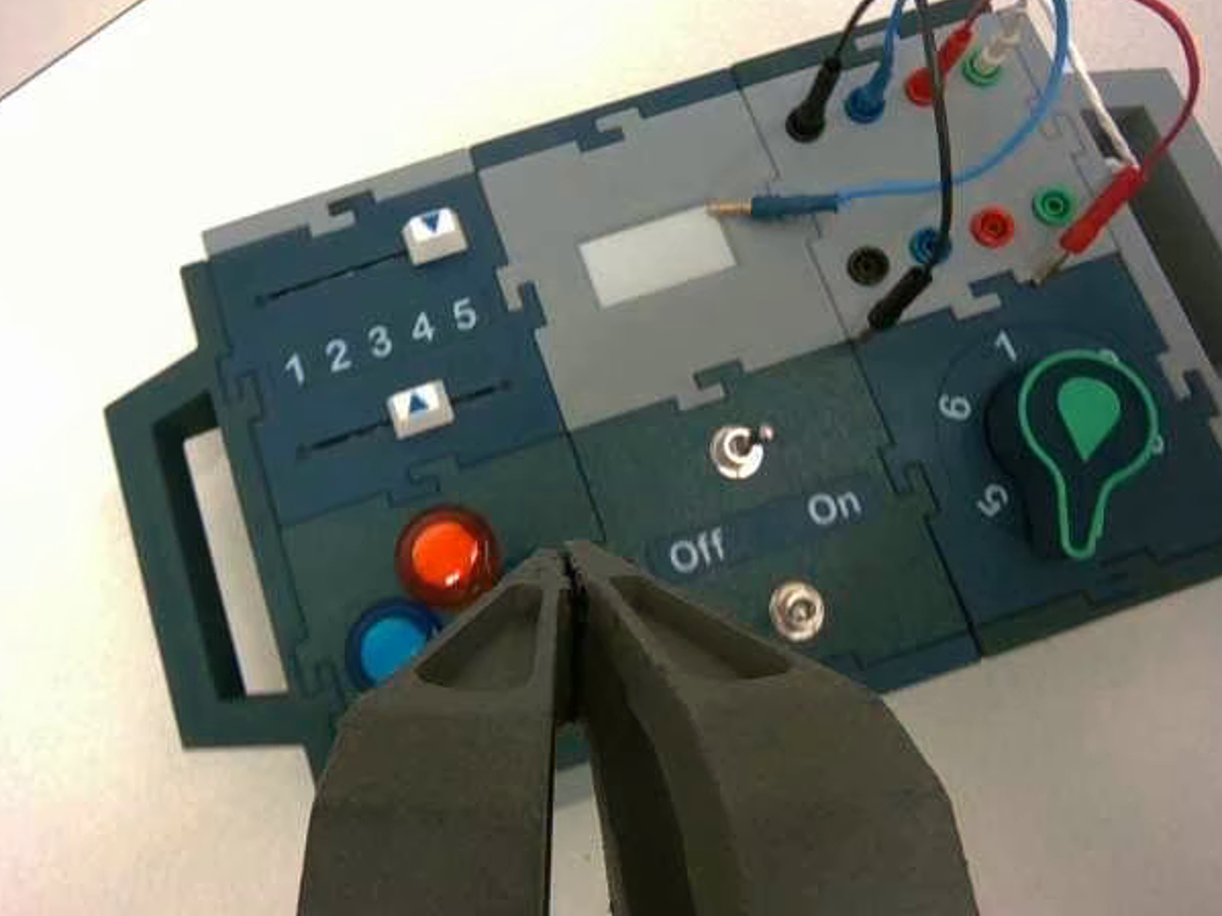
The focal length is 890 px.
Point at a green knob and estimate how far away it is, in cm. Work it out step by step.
Pixel: (1076, 437)
Opposite edges: (1045, 359), (1109, 507)
Size in the image = √((1109 - 1045)² + (507 - 359)²) = 161 px
Real size ≈ 4.7 cm
Depth = focal length × real size / size in the image = 890 × 4.7 / 161 = 26.0 cm
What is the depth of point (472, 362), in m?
0.295
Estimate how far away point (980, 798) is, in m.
0.341
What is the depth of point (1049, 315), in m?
0.292
